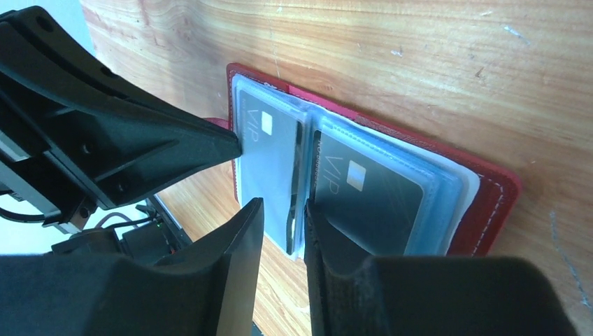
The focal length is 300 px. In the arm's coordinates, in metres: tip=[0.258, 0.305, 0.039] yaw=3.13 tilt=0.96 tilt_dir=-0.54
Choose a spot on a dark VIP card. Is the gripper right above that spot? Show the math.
Dark VIP card: pixel (367, 199)
Where the gripper would land: (295, 200)
Error right in the image ≈ 0.043 m
Error up in the image ≈ 0.020 m
Image right, in the arm's axes = (cos(yaw), sin(yaw)) = (cos(3.13), sin(3.13)) = (-1.000, 0.012)
Image up, in the arm's axes = (-sin(yaw), cos(yaw)) = (-0.012, -1.000)
Move = error right * image right + error up * image up = 0.043 * (-1.000, 0.012) + 0.020 * (-0.012, -1.000) = (-0.043, -0.019) m
New position = tip + move = (0.258, 0.305) + (-0.043, -0.019) = (0.215, 0.286) m
Distance to move = sqrt((-0.043)^2 + (-0.019)^2) = 0.047 m
Lined up (within 0.02 m)? 0.047 >= 0.02, so no
